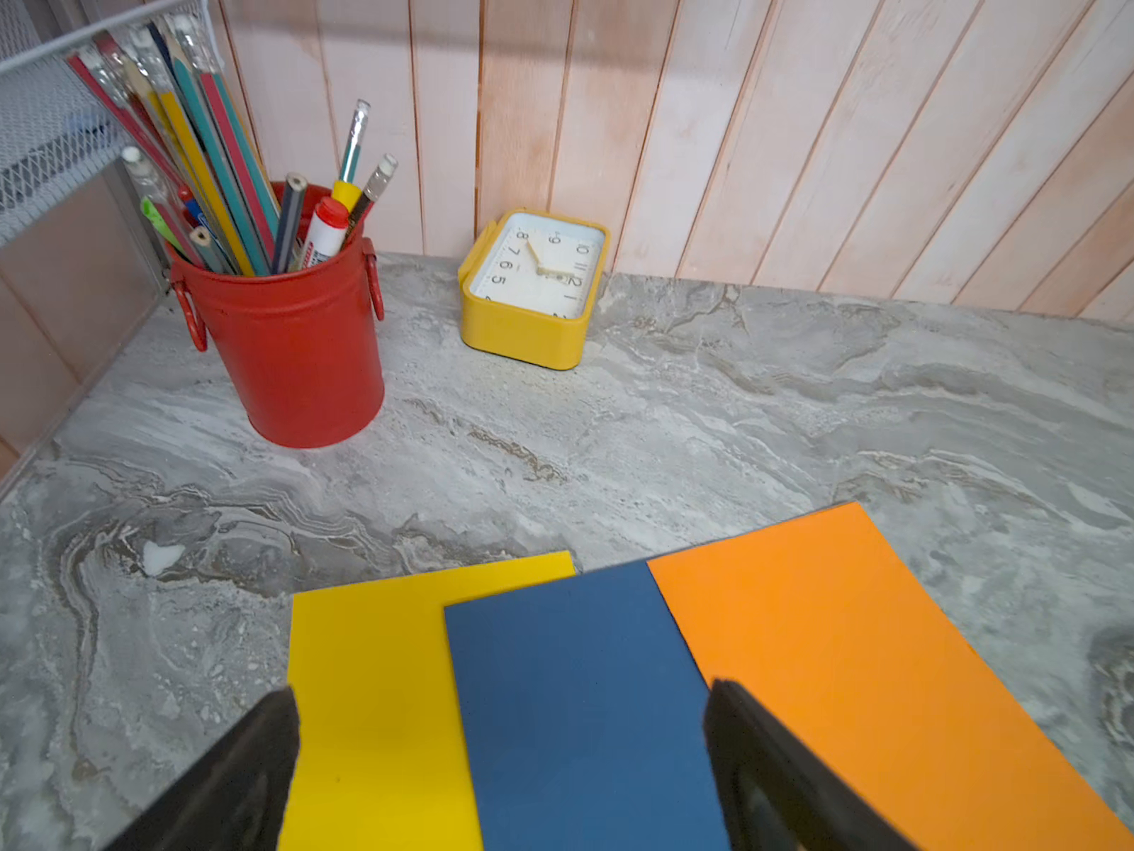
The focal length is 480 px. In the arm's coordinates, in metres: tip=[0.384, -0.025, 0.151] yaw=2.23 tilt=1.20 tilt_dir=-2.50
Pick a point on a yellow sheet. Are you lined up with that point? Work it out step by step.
Yellow sheet: pixel (379, 699)
Going straight down, the gripper lands at: (483, 802)
Offset right in the image: about -0.049 m
Offset up in the image: about 0.035 m
Image right, in the arm's axes = (cos(yaw), sin(yaw)) = (cos(2.23), sin(2.23)) = (-0.612, 0.790)
Image up, in the arm's axes = (-sin(yaw), cos(yaw)) = (-0.790, -0.612)
Move = offset right * image right + offset up * image up = -0.049 * (-0.612, 0.790) + 0.035 * (-0.790, -0.612) = (0.002, -0.060) m
Target = tip + move = (0.384, -0.025) + (0.002, -0.060) = (0.386, -0.085) m
Distance to move = sqrt(0.002^2 + (-0.060)^2) = 0.060 m
Lined up (within 0.02 m)? 0.060 >= 0.02, so no
